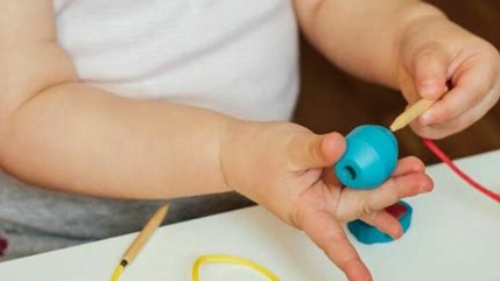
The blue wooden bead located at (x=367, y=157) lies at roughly 21.7 in from the camera.
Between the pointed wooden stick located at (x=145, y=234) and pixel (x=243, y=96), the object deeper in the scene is pixel (x=243, y=96).
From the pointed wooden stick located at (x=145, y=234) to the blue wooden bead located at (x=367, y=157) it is 5.0 in.
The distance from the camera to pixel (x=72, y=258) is 23.4 in.
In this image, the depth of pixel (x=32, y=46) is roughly 25.8 in.
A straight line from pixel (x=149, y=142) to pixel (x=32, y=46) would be 3.5 in long.
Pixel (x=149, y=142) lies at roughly 24.9 in from the camera.
